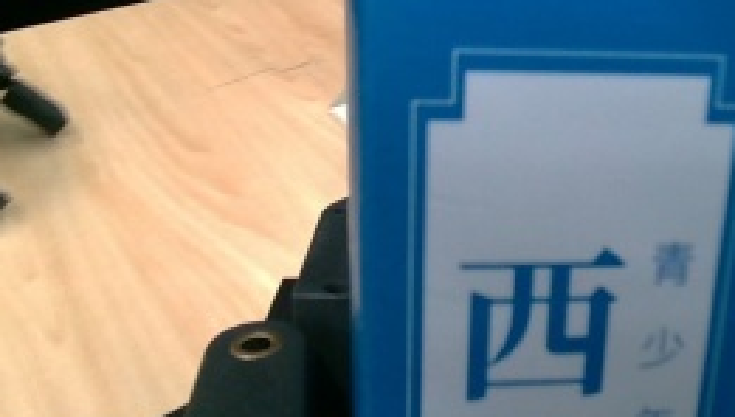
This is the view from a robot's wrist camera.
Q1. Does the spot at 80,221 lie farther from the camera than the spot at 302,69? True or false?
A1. false

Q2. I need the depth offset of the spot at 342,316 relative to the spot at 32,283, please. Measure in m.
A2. about -0.281 m

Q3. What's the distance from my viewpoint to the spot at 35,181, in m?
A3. about 0.415 m

